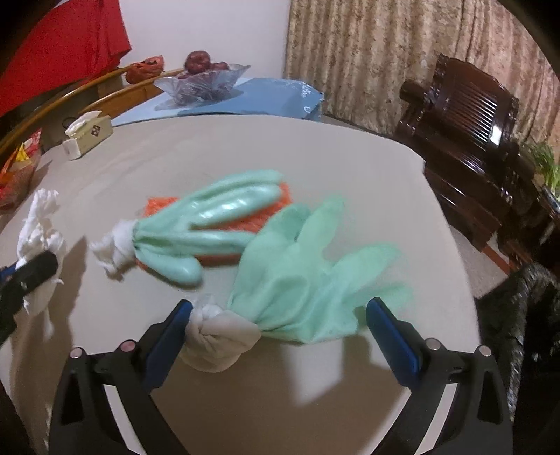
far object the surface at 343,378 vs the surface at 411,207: The surface at 411,207.
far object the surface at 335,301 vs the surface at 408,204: The surface at 408,204.
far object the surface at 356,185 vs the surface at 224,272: The surface at 356,185.
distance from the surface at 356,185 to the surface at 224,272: 16 cm.
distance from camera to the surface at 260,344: 11 cm.
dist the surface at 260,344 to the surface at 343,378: 5 cm.
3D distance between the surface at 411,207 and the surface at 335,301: 16 cm.
